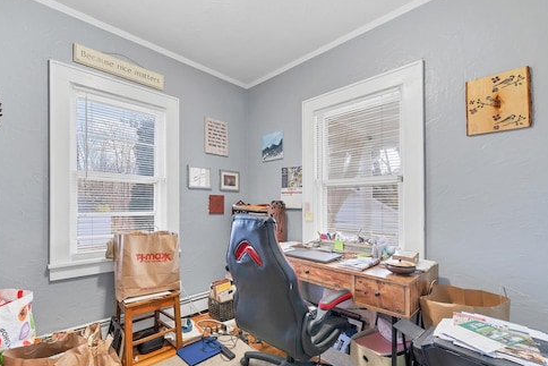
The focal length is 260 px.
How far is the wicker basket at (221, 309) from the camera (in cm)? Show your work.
Opposite edges: (208, 309), (234, 309)
Real size ≈ 27.6 cm
Apparent size = 234 - 208 = 26 px
Depth = focal length × real size / apparent size = 260 × 27.6 / 26 = 276.0 cm
